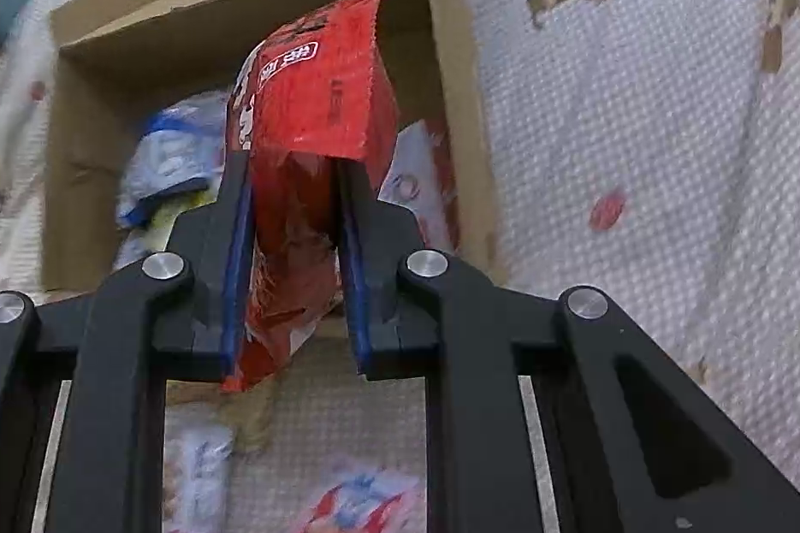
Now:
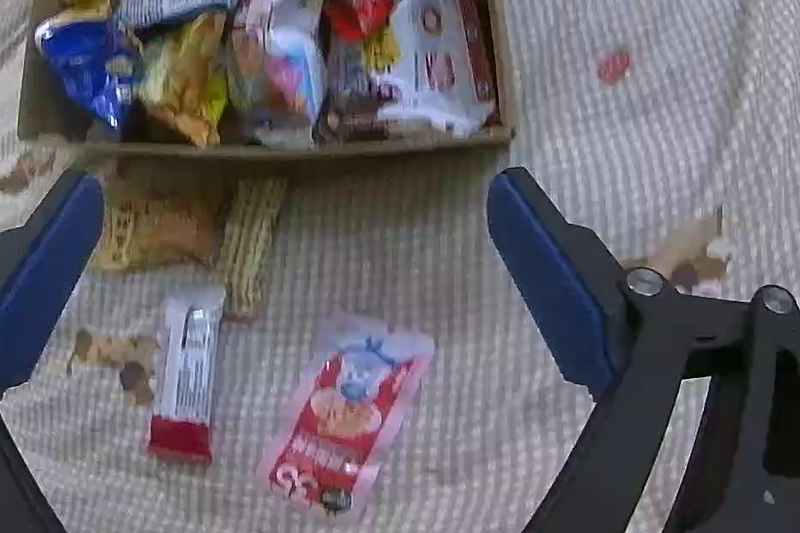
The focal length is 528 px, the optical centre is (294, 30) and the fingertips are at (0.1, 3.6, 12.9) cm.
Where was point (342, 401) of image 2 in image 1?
[336, 528]
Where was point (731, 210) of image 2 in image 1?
[715, 360]
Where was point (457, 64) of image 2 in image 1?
[433, 228]
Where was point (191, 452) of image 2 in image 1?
out of view
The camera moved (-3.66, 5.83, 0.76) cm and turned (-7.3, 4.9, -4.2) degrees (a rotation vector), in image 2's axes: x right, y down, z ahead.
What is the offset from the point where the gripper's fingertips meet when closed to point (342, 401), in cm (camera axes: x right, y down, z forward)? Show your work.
Same point in image 1: (336, 528)
Lens distortion: too large to triangulate
Depth ≈ 20.9 cm
Right of the camera ≈ 2.4 cm
Down from the camera ≈ 18.0 cm
Offset = (right, down, depth) - fingertips = (2.4, 18.0, 20.9) - (0.1, 3.6, 12.9) = (2.3, 14.4, 8.0) cm
Between the fingers? no
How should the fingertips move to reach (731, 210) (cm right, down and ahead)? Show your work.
Same point in image 1: (715, 360)
Lens distortion: noticeable, but triangulation still works here
With the camera's turn undone = (715, 360) rotated by (7.3, -4.9, 4.2) degrees = (602, 282)
Shift in x = 602 - 731 = -129 px
Pixels from centre = 602 - 294 = 308 px
Depth = (focal length × move right - pixels from centre × move ahead) / shift = (528 × (-3.66) - 308 × 0.76) / (-129) = (-1932.48 - 234.08) / (-129) = -2166.56 / (-129) = 16.8 cm
Right of the camera ≈ 19.9 cm
Down from the camera ≈ 8.2 cm
Offset = (right, down, depth) - fingertips = (19.9, 8.2, 16.8) - (0.1, 3.6, 12.9) = (19.8, 4.6, 3.9) cm
Between the fingers? no
